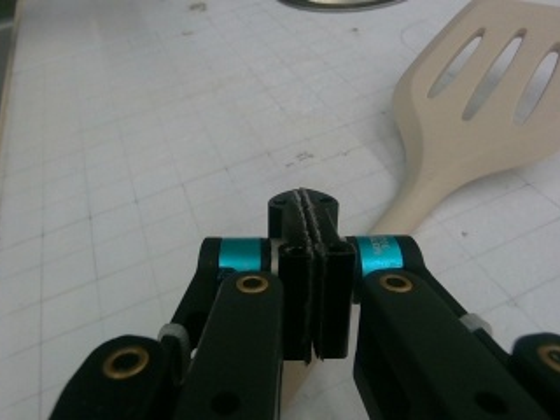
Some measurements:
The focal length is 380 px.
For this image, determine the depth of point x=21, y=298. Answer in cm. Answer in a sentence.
Relative to the camera, point x=21, y=298 sits at a depth of 15.6 cm.
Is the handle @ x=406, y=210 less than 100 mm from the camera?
No
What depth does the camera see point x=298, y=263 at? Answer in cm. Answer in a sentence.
The range from the camera to point x=298, y=263 is 7.5 cm.
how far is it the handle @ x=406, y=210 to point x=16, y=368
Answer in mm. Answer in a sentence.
As the crow flies, the handle @ x=406, y=210 to point x=16, y=368 is 166 mm.
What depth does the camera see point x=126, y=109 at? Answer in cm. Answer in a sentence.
The camera sees point x=126, y=109 at a depth of 24.4 cm.
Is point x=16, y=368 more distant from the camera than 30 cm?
No
